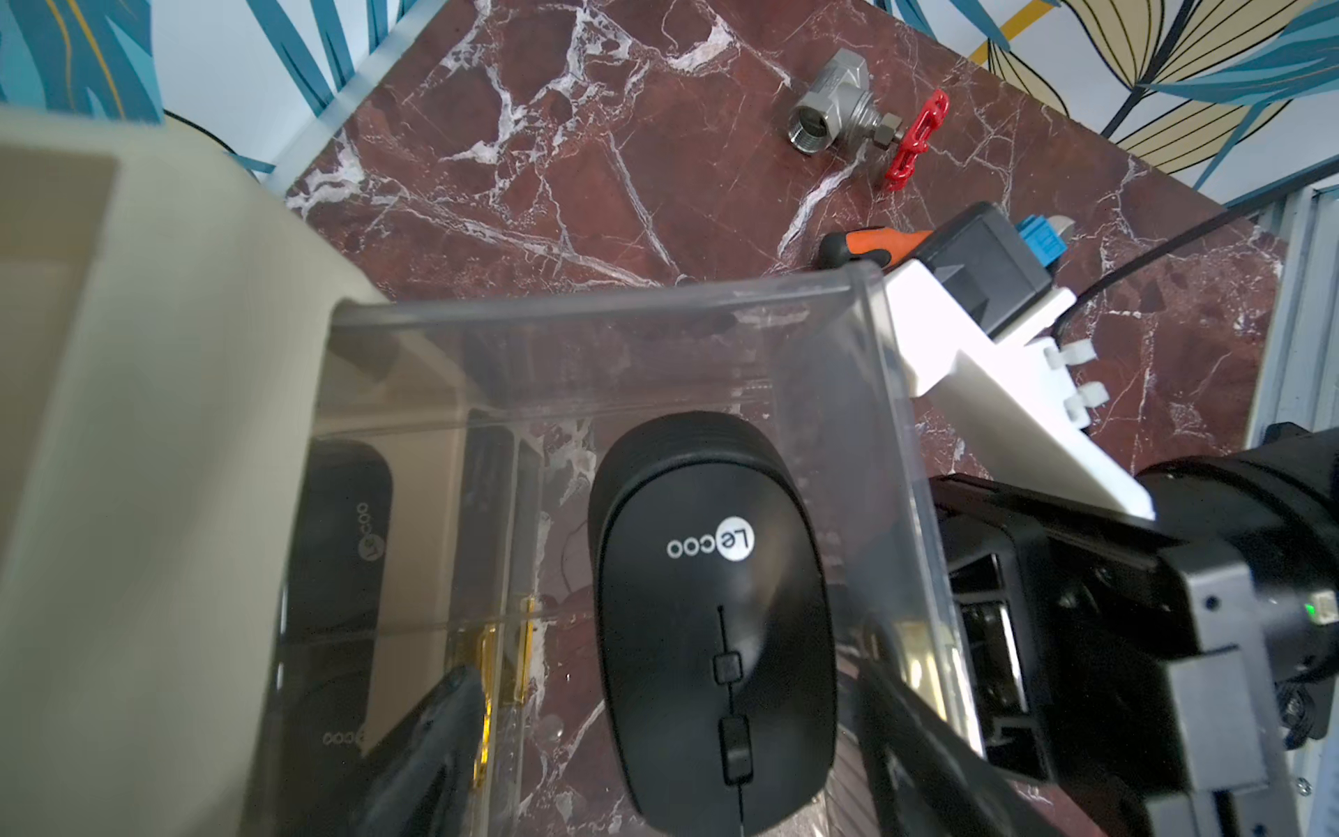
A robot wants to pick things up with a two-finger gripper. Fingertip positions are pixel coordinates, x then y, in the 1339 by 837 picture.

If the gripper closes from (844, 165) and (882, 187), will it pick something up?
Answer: No

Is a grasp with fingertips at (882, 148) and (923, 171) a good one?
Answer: Yes

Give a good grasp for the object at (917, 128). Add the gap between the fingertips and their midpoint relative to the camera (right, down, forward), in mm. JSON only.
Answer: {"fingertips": [[890, 135], [929, 157]], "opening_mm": 33, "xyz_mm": [180, -188, 348]}

